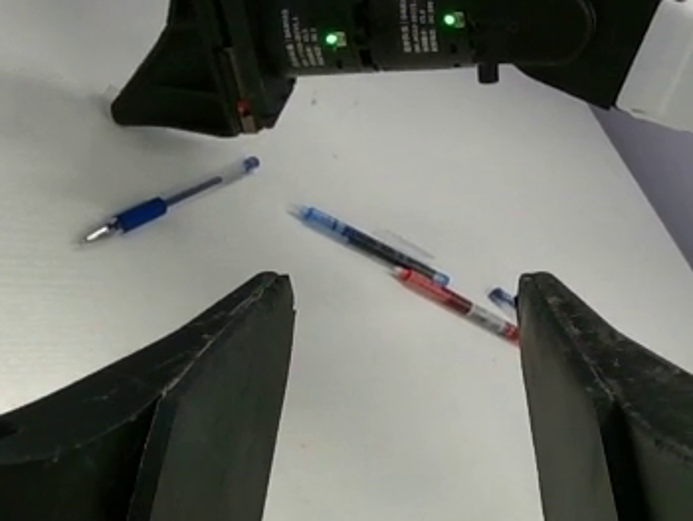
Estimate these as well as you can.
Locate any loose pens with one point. x=369, y=240
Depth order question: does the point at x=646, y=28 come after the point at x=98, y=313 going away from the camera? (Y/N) N
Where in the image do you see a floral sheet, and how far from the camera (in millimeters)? Not in view
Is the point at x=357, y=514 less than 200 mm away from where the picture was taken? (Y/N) N
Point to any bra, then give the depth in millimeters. Not in frame
